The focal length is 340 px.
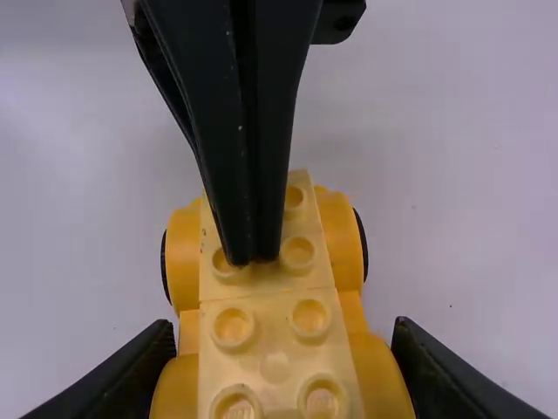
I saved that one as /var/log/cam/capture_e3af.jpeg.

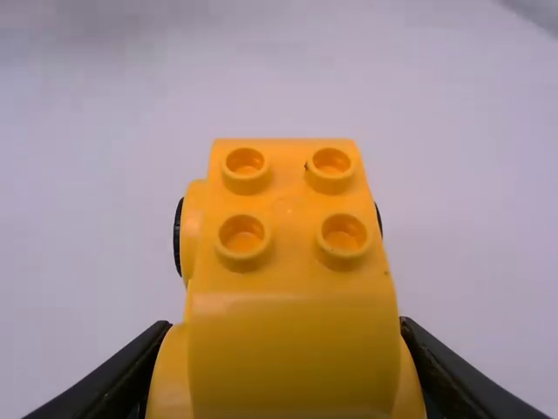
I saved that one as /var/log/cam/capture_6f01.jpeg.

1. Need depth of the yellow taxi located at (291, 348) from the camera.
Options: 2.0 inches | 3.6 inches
2.0 inches
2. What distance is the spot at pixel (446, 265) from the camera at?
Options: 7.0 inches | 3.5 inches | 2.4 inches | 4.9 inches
7.0 inches
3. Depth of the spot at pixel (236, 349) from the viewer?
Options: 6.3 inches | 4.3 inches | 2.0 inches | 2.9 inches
2.0 inches
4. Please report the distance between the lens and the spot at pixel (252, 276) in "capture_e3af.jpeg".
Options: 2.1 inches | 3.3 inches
3.3 inches
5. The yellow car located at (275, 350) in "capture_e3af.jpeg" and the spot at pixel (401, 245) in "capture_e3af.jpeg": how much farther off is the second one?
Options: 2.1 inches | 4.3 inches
2.1 inches
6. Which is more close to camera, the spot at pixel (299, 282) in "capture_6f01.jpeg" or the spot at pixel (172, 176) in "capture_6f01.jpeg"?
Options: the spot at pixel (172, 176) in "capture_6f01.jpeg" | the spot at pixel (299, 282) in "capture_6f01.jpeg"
the spot at pixel (299, 282) in "capture_6f01.jpeg"
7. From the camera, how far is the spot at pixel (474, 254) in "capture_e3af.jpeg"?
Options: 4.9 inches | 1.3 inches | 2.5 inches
4.9 inches
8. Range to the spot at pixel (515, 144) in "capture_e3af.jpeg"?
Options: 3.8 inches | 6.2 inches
6.2 inches
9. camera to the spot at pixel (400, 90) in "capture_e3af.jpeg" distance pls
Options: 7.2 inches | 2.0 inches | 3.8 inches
7.2 inches
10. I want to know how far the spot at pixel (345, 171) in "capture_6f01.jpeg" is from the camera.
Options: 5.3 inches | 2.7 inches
2.7 inches
